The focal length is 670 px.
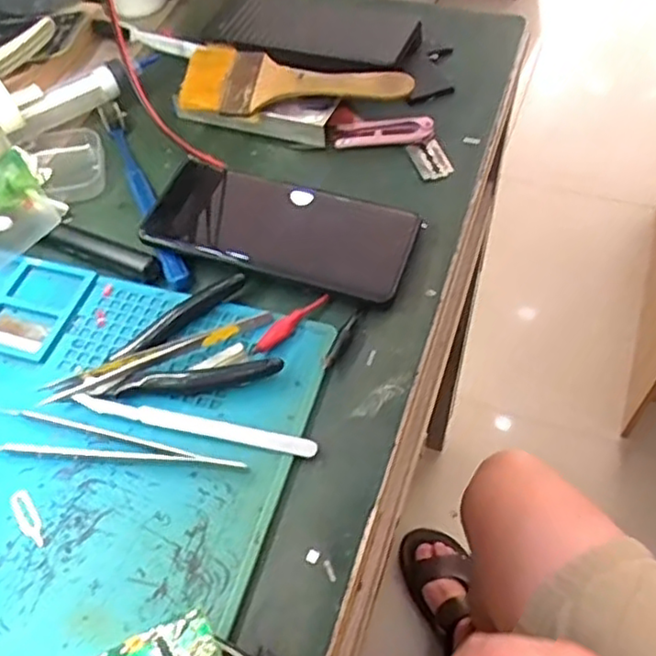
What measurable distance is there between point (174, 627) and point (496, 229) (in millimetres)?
1346

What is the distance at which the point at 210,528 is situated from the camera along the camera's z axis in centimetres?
32.5

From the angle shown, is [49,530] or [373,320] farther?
[373,320]

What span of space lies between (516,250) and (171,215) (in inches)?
39.16

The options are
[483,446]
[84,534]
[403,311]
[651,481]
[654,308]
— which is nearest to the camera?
[84,534]

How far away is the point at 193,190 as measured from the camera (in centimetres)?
68.2

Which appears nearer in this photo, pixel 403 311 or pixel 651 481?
pixel 403 311

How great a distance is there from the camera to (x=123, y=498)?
33.7 cm

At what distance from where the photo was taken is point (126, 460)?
348 millimetres

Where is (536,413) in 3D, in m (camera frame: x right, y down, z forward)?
(0.365, 0.150, 1.187)

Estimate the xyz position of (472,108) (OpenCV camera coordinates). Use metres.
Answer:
(0.106, -0.160, 0.496)

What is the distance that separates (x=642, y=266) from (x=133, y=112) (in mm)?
1091

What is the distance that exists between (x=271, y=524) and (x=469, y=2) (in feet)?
7.194

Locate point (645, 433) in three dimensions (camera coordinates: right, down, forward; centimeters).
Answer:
(52.9, 17.6, 113.0)

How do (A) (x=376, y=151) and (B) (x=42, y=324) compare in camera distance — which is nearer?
(B) (x=42, y=324)

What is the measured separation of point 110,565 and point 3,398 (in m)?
0.120

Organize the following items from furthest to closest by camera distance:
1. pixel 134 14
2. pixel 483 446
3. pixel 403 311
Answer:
1. pixel 483 446
2. pixel 134 14
3. pixel 403 311

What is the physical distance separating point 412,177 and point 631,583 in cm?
34.9

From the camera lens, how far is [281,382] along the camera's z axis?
1.216 feet

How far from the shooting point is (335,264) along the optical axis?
0.413 m

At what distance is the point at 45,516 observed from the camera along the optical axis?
33.4cm

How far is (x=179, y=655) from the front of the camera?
270 millimetres

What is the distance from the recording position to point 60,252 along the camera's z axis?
17.03 inches
